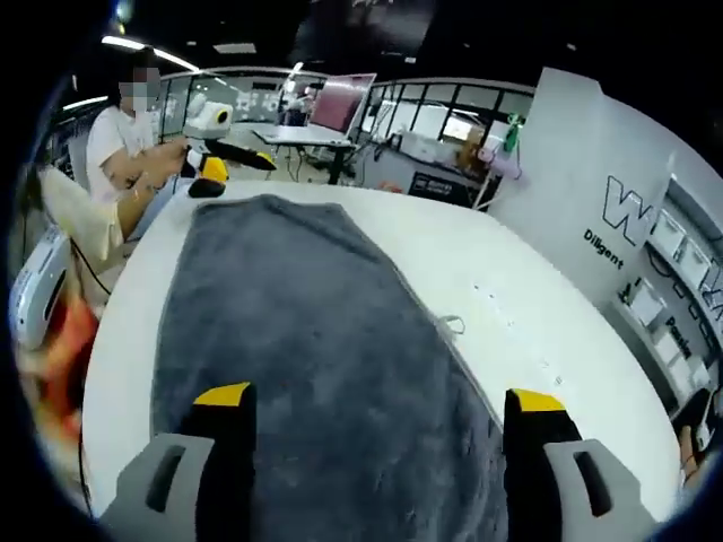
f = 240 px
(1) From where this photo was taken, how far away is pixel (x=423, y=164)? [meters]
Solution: 1.992 m.
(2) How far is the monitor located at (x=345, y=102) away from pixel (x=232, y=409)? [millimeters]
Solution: 833 mm.
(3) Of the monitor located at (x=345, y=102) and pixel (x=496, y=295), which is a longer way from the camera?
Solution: The monitor located at (x=345, y=102).
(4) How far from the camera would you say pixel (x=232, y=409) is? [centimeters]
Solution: 7.5 cm.
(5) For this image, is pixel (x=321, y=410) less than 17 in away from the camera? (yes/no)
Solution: Yes.
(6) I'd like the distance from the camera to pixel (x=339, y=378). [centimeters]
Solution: 19.8 cm.
